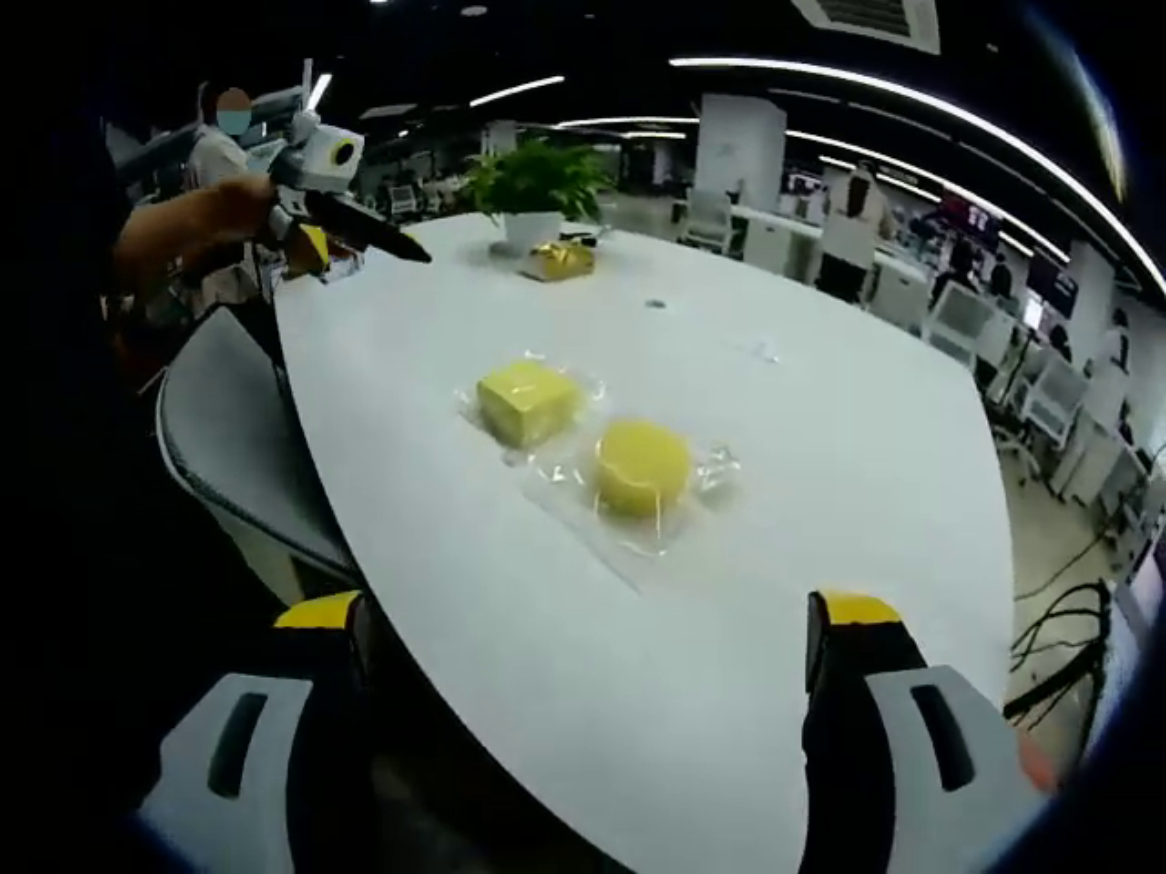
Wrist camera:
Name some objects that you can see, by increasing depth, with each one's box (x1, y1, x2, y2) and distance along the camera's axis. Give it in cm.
yellow round sponge: [598, 421, 690, 517]; 29.7 cm
yellow square sponge: [477, 359, 581, 448]; 35.2 cm
green potted plant: [468, 138, 610, 253]; 76.3 cm
white office chair: [681, 188, 732, 255]; 288.2 cm
white office chair: [388, 186, 421, 218]; 442.9 cm

